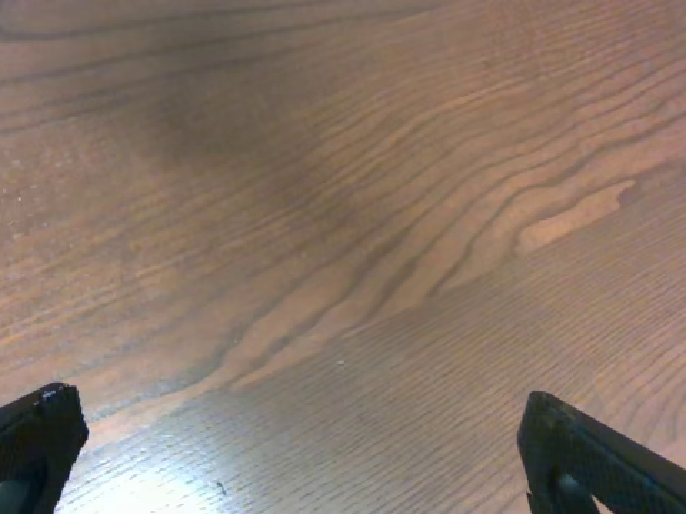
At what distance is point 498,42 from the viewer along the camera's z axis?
1.195 feet

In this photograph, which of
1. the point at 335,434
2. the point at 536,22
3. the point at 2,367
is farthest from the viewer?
the point at 536,22

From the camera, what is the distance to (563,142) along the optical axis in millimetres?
377

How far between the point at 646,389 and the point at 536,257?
140mm

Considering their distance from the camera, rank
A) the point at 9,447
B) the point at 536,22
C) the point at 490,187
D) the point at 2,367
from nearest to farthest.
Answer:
1. the point at 9,447
2. the point at 2,367
3. the point at 490,187
4. the point at 536,22

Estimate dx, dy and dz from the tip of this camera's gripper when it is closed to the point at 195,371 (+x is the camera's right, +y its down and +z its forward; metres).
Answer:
(-0.080, 0.036, 0.181)

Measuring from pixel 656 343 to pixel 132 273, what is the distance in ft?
1.31

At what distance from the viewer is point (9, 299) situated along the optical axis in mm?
244

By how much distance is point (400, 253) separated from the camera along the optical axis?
32.5 cm

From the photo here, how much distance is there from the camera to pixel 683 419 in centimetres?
39.5

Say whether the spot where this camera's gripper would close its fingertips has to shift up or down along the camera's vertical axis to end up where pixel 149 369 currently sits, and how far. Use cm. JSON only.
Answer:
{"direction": "down", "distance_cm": 3.3}

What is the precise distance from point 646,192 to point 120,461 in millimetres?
436

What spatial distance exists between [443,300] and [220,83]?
0.689 ft

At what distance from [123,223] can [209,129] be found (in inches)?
3.16

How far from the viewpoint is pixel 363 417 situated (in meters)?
0.31

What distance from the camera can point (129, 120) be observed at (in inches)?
10.74

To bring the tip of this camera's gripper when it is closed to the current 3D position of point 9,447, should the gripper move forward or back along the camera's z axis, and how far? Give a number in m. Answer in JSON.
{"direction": "back", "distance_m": 0.025}

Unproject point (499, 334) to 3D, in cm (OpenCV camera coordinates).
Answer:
(11.1, 5.6, 34.5)

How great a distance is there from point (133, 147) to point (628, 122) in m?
0.38

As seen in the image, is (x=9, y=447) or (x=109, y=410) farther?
(x=109, y=410)

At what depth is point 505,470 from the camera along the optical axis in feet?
1.11

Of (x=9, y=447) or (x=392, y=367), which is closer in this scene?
(x=9, y=447)

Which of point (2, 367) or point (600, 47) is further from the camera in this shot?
point (600, 47)

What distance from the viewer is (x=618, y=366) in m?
0.38

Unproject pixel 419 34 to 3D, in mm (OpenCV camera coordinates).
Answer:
(55, -162, 343)

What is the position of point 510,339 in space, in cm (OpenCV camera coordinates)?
(12.0, 5.9, 34.8)

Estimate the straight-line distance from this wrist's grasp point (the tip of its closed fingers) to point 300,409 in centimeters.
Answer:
21.1
